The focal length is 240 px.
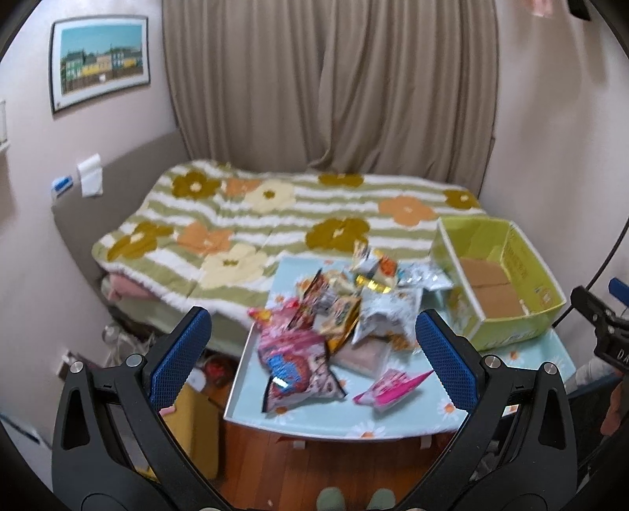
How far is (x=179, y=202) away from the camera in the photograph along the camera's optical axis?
111.9 cm

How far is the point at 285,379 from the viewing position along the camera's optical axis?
315mm

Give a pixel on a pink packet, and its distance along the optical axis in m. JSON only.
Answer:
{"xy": [389, 386], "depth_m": 0.298}

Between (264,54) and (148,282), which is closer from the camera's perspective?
(148,282)

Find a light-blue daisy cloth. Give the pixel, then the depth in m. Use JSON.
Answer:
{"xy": [393, 420], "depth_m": 0.296}

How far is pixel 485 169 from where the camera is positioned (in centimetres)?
131.3

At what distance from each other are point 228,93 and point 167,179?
71.3cm

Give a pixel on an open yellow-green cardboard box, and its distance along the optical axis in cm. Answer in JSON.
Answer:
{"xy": [503, 283], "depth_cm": 49.5}

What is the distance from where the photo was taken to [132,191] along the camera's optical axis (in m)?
1.036

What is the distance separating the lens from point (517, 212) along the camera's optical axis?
3.222 feet

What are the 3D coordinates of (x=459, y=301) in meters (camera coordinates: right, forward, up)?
(0.280, 0.400, -0.117)

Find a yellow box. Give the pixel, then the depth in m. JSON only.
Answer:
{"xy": [200, 423], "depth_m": 0.564}

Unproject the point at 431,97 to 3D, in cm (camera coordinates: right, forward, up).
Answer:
(71.7, 118.3, 88.5)

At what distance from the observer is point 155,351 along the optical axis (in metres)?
0.069

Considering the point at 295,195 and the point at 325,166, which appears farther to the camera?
the point at 325,166

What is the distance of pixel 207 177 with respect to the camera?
1.362 metres

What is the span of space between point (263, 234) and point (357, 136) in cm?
87.7

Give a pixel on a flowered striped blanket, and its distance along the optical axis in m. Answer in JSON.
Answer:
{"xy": [275, 219], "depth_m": 1.122}

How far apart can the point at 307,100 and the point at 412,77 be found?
0.686 meters

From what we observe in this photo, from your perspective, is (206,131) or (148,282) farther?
(206,131)

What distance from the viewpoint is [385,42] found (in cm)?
101.7

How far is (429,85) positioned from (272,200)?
1183 mm
